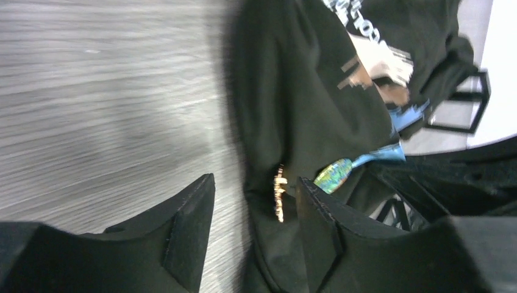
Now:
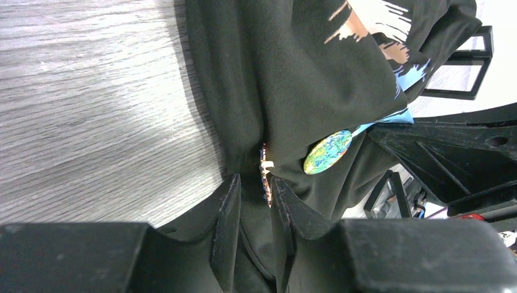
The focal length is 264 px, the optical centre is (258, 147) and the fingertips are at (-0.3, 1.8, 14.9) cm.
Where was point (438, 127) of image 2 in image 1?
[425, 164]
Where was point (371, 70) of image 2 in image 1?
[372, 112]
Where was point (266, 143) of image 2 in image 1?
[284, 164]
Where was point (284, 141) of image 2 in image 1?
[299, 163]
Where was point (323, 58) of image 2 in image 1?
[338, 99]
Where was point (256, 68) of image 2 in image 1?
[286, 102]
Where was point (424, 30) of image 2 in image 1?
[424, 73]
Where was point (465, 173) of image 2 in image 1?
[452, 203]
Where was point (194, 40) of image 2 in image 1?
[237, 77]
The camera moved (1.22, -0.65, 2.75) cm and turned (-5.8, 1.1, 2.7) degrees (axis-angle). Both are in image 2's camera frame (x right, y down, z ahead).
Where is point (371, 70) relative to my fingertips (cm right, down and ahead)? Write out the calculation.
In image 1: (372, 112)
Lens distortion: small
Corrected for the turn = (372, 112) rotated by (5.8, -1.1, -2.7) degrees = (366, 79)
Shift in y = 79 − 70 = 9 px, too small to triangulate
Estimated depth ≈ 15.4 cm
Right of the camera = (x − centre x) × depth ÷ focal length = (371 − 258) × 15.4 ÷ 264 = 6.6 cm
Down from the camera = (y − centre y) × depth ÷ focal length = (70 − 147) × 15.4 ÷ 264 = -4.5 cm
From the fingertips = (right, down, depth) − fingertips = (6.6, -4.5, 15.4) − (-0.3, 1.8, 14.9) = (6.9, -6.3, 0.5) cm
Between the fingers? no
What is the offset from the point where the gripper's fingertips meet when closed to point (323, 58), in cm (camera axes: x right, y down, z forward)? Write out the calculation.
In image 1: (338, 99)
Lens distortion: small
Corrected for the turn = (338, 99) rotated by (5.8, -1.1, -2.7) degrees = (331, 67)
Shift in y = 67 − 58 = 9 px, too small to triangulate
Estimated depth ≈ 14.3 cm
Right of the camera = (x − centre x) × depth ÷ focal length = (323 − 258) × 14.3 ÷ 264 = 3.5 cm
Down from the camera = (y − centre y) × depth ÷ focal length = (58 − 147) × 14.3 ÷ 264 = -4.8 cm
From the fingertips = (right, down, depth) − fingertips = (3.5, -4.8, 14.3) − (-0.3, 1.8, 14.9) = (3.8, -6.6, -0.6) cm
Between the fingers? no
